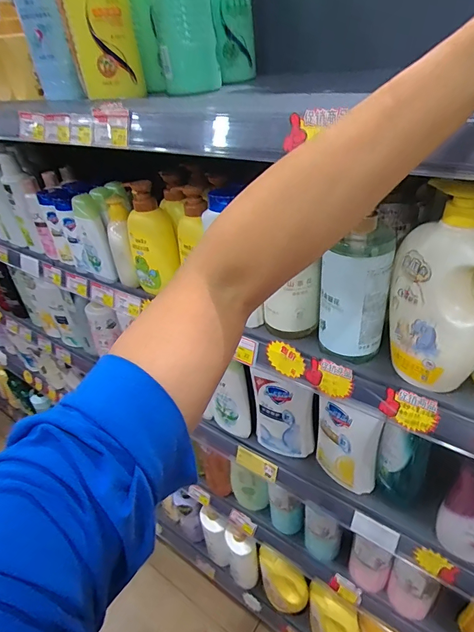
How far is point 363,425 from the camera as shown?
57.7 cm

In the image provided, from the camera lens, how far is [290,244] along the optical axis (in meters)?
0.244

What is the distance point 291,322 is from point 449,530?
14.78 inches

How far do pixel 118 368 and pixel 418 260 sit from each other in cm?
32.4

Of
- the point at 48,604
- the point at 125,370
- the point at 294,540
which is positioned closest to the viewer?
the point at 48,604

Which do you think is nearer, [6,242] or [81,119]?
[81,119]

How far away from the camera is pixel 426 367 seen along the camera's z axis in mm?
437

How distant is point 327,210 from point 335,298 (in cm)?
23.4

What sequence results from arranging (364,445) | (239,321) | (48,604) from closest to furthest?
1. (48,604)
2. (239,321)
3. (364,445)

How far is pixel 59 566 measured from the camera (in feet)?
0.561

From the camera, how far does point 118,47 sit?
0.518m

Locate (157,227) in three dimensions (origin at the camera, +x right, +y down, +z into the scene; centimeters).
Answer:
(-12.9, -14.4, 62.7)

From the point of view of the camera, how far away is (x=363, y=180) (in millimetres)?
231

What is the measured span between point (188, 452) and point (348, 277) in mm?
282

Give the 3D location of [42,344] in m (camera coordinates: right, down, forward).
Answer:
(-0.569, 0.082, 1.150)

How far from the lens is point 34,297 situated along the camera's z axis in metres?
1.035

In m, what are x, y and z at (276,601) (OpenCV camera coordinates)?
(0.108, 0.770, 1.068)

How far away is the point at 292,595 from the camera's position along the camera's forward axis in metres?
1.001

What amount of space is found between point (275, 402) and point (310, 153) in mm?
503

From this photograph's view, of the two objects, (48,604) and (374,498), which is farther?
(374,498)

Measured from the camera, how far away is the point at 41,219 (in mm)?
790

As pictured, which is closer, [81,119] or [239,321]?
[239,321]

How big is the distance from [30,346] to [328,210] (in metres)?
1.265
